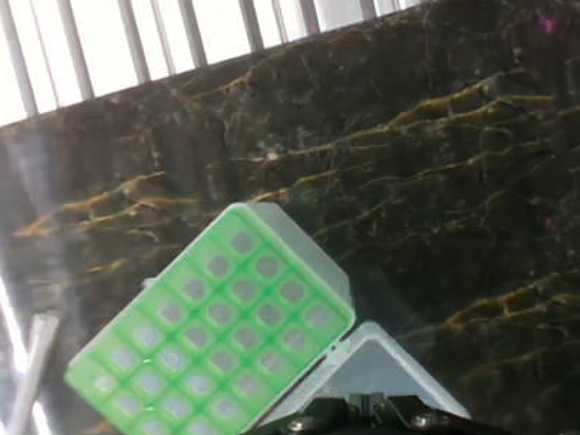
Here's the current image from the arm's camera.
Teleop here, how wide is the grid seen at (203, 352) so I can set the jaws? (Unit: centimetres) Close to 8.4 cm.
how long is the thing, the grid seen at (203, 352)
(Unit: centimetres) That's around 12.7 cm.
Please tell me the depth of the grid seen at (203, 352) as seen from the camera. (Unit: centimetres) It's 32.5 cm away.
